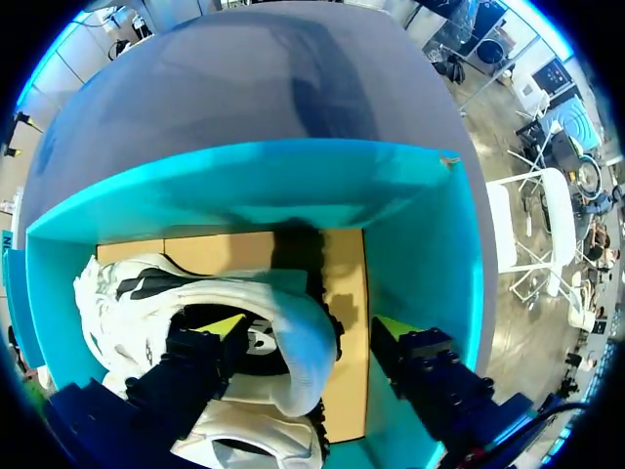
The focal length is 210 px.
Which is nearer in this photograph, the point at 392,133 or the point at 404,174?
the point at 404,174

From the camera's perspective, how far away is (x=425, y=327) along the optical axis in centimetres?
9.9

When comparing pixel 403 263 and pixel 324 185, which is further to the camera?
pixel 403 263

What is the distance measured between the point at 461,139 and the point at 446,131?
34 mm

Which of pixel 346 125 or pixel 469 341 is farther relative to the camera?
pixel 346 125

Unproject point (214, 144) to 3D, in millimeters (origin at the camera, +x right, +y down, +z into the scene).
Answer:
(-114, -112, 206)

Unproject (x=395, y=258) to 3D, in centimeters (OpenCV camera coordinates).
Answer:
(6.0, 1.4, 13.8)

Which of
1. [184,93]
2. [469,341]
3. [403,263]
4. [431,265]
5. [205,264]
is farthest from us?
[184,93]

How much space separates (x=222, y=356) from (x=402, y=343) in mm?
73

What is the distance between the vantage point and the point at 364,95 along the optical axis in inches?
9.07

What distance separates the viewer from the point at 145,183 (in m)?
0.061

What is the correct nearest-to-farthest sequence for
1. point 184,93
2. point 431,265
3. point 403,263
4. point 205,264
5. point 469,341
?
1. point 469,341
2. point 431,265
3. point 403,263
4. point 205,264
5. point 184,93

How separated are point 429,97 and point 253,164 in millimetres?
355

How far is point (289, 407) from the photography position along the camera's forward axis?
0.238ft

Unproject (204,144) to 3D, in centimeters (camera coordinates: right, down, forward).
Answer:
(-12.7, -11.4, 20.5)

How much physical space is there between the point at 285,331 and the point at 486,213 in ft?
1.075

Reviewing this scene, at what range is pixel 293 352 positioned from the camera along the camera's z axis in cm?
7.4

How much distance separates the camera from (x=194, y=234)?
0.180 metres

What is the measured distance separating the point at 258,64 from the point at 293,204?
277mm

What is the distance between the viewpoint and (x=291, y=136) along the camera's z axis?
0.213 m

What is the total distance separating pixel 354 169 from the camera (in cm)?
7.8

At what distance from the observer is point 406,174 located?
0.080m

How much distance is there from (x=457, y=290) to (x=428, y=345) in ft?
0.099
